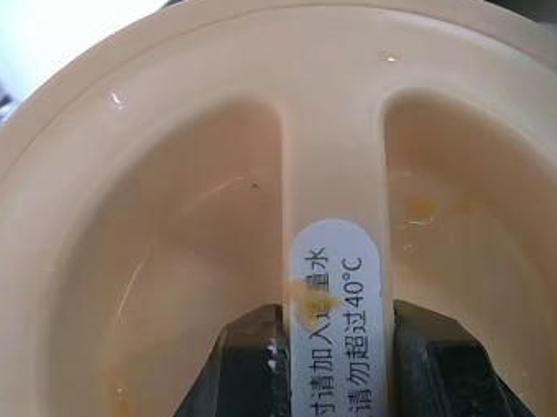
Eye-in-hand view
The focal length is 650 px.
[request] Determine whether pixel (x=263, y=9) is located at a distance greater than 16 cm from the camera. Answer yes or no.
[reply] No
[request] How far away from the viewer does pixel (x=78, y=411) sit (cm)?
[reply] 9.9
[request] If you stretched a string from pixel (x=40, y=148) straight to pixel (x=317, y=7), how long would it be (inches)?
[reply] 2.3
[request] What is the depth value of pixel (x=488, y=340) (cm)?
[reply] 11.4
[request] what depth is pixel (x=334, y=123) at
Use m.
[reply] 0.110
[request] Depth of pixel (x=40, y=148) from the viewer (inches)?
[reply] 4.4
